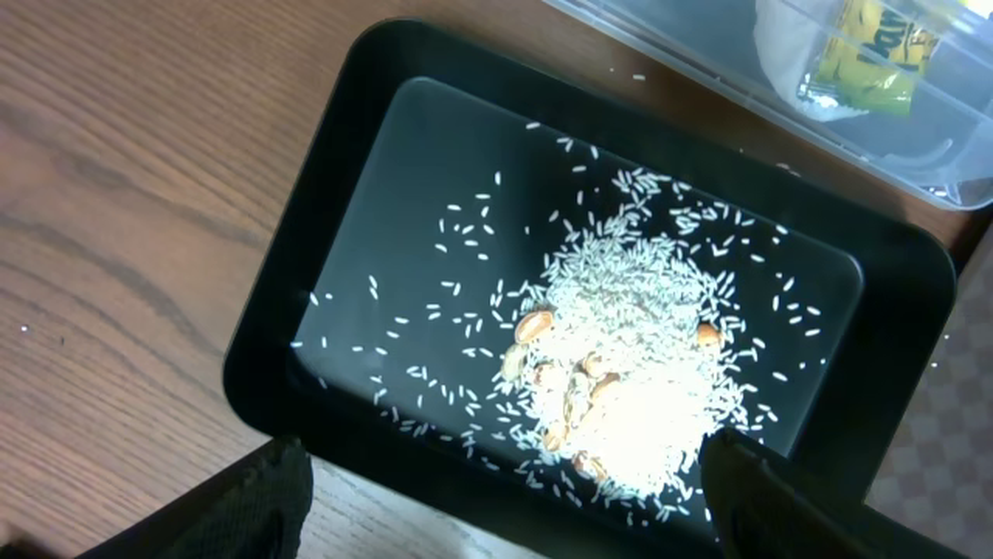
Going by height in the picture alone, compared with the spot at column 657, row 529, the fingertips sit higher.
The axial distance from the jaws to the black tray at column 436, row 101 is 19.0 cm.
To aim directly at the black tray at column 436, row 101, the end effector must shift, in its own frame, up.
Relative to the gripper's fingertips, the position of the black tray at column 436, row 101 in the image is higher.
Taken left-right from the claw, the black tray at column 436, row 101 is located 3.1 cm left.
